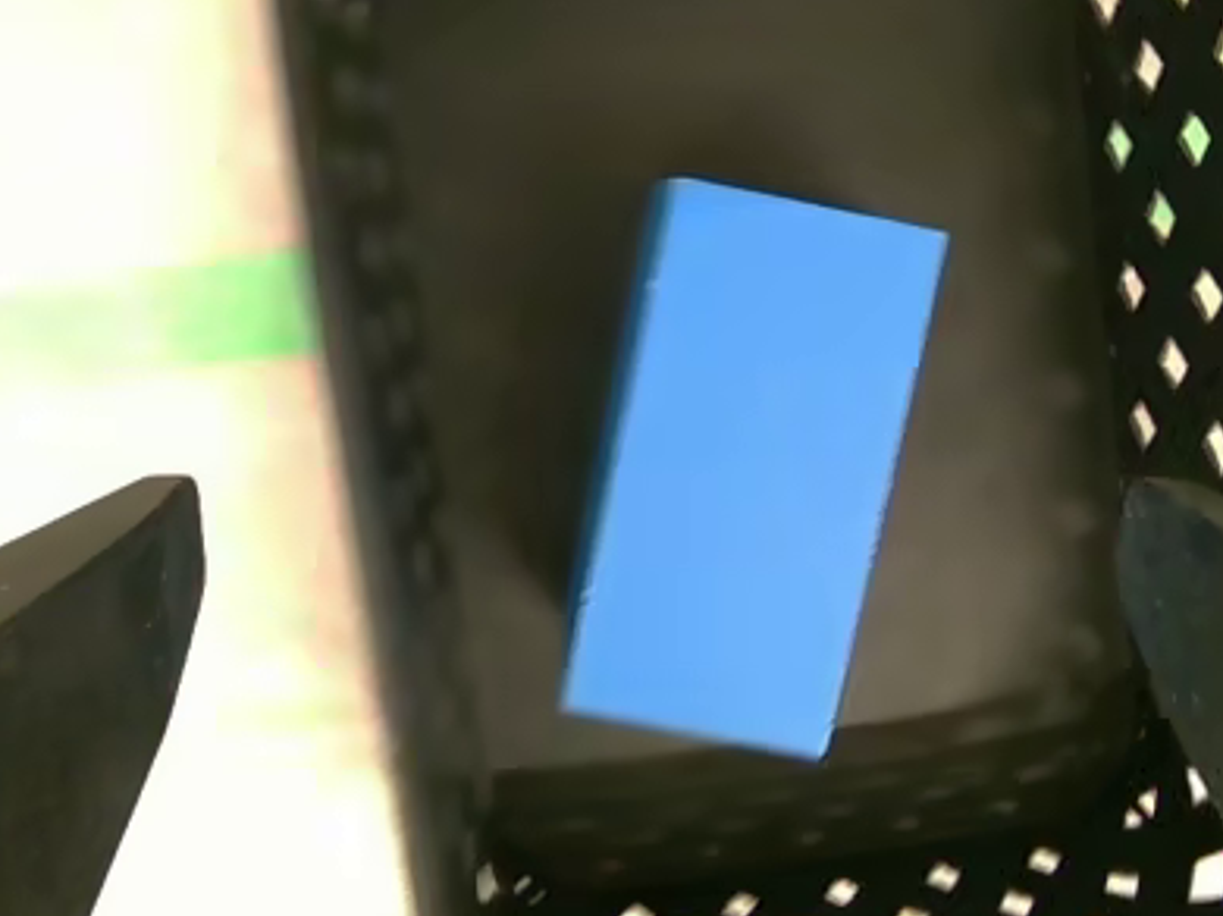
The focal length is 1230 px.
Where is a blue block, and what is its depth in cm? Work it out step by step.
Position in the image: (779, 324)
Edges: (694, 734), (803, 206)
Apparent size = sqrt((803 - 694)**2 + (734 - 206)**2) = 539 px
True size ~ 8.0 cm
Distance from the camera = focal length * true size / apparent size = 1230 * 8.0 / 539 = 18.3 cm
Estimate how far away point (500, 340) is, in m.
0.22
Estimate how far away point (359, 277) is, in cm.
17.3
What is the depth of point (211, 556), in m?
0.23
